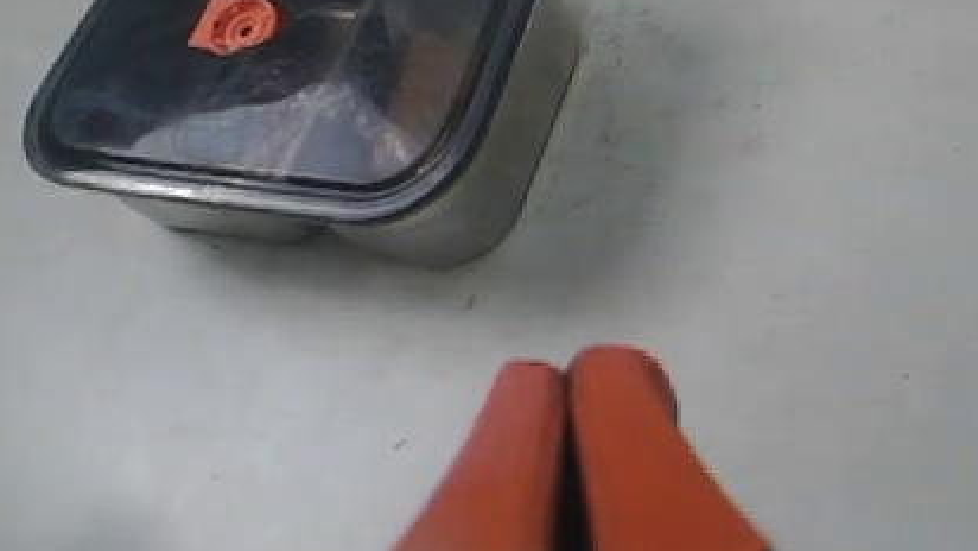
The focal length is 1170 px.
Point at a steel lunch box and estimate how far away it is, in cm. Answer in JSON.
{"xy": [494, 167], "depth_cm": 42.6}
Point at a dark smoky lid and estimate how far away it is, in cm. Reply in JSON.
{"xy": [297, 27], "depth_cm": 46.7}
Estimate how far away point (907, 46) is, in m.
0.444
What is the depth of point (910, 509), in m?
0.350
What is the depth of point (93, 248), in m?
0.541
